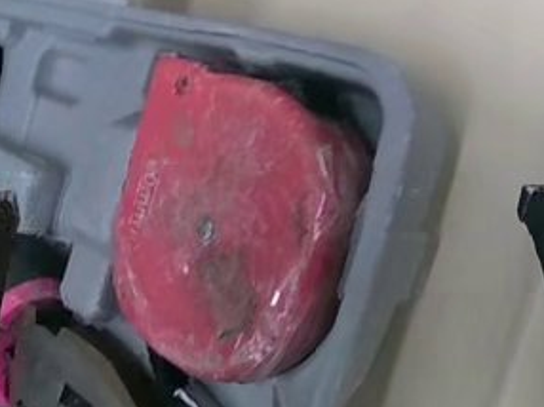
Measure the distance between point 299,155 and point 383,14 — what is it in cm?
3.7

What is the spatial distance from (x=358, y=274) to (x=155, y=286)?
46mm

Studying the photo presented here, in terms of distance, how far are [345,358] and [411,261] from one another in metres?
0.021

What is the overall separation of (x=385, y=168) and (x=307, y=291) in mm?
26

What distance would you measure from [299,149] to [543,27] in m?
0.047

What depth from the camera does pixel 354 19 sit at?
0.511 ft

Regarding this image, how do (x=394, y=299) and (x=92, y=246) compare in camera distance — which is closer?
(x=394, y=299)

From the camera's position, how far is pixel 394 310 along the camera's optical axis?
0.480ft

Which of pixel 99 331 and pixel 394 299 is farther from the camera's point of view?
pixel 99 331

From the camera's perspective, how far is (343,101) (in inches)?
5.77

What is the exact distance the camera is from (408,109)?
5.13 inches

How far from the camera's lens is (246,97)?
0.148 metres

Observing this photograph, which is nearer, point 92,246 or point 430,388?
point 430,388

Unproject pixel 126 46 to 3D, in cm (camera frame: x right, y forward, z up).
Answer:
(-3.6, 18.0, 3.9)

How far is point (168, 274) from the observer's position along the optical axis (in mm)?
157

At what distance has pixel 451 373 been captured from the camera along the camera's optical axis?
0.460 feet

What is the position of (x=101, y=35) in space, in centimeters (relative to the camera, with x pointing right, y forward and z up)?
(-4.3, 18.3, 4.2)

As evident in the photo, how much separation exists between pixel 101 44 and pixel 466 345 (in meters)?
0.112

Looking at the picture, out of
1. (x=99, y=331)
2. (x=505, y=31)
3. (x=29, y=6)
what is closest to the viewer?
(x=505, y=31)

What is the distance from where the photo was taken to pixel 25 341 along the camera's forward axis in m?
0.190

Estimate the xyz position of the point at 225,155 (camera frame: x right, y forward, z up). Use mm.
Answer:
(-9, 153, 10)

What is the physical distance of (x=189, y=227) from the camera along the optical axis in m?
0.157

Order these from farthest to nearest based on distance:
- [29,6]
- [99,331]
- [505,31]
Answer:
[29,6] > [99,331] > [505,31]
